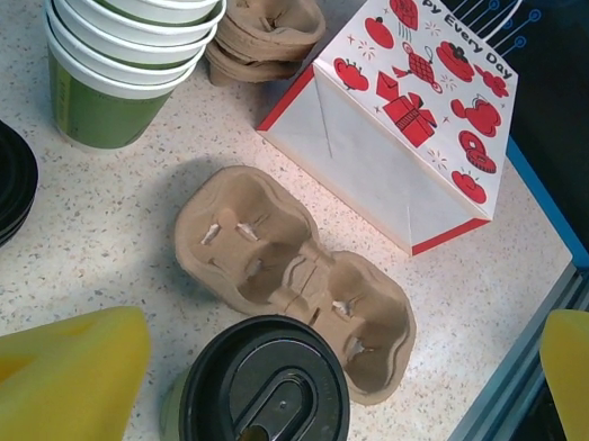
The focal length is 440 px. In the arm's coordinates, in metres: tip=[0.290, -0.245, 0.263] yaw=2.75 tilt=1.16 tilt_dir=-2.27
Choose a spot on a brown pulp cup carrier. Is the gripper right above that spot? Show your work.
Brown pulp cup carrier: pixel (246, 237)
Spot straight below the gripper: (115, 415)
Offset right in the image ≈ 0.065 m
Offset up in the image ≈ 0.135 m
Image right, in the arm's axes = (cos(yaw), sin(yaw)) = (cos(2.75), sin(2.75)) = (-0.924, 0.382)
Image up, in the arm's axes = (-sin(yaw), cos(yaw)) = (-0.382, -0.924)
Move = offset right * image right + offset up * image up = 0.065 * (-0.924, 0.382) + 0.135 * (-0.382, -0.924) = (-0.112, -0.100) m
New position = tip + move = (0.290, -0.245) + (-0.112, -0.100) = (0.178, -0.345) m
Distance to move = sqrt((-0.112)^2 + (-0.100)^2) = 0.150 m
Lined up (within 0.02 m)? 0.150 >= 0.02, so no
